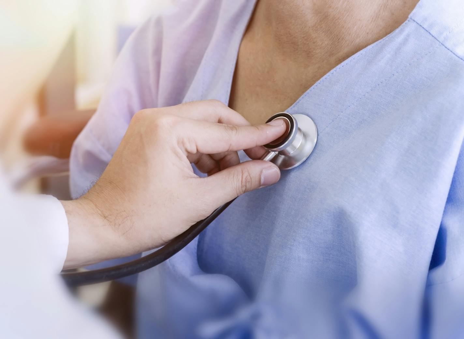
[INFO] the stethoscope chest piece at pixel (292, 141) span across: 0.044 m.
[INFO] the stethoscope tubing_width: 0.009 m.
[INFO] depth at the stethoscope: 0.458 m.
